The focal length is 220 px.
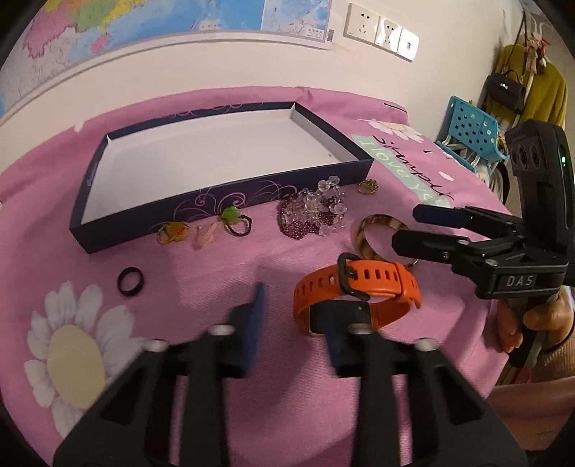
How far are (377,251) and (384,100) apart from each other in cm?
52.3

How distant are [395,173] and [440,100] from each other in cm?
64.4

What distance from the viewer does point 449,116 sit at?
0.63m

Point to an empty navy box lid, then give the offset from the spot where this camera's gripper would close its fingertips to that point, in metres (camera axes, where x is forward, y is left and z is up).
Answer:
(216, 216), offset (0.046, 0.061, 0.048)

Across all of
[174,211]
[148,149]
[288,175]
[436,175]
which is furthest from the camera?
[436,175]

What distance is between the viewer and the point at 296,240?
6.79 inches

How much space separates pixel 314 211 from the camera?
7.16 inches

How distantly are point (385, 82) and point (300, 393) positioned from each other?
64.1 centimetres

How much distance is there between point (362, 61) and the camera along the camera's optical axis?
37.6cm

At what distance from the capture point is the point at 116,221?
0.418ft

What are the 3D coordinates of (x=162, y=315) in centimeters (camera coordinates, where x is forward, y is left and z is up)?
(11.5, 8.0, -5.2)

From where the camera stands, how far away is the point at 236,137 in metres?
0.27

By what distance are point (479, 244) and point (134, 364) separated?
17.2 centimetres

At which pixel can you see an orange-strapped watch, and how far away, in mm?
(355,294), 84 mm

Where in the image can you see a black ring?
(130,281)

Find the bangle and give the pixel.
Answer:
[373,236]

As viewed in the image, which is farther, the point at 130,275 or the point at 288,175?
the point at 288,175

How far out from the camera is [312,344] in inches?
4.73

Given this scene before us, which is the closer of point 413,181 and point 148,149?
point 148,149

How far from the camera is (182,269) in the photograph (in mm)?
139

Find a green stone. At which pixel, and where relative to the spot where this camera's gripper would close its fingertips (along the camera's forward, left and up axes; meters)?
(368, 186), offset (0.103, -0.089, 0.086)

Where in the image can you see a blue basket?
[470, 132]

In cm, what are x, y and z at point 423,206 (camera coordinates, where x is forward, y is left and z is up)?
(18.8, -13.1, 2.5)
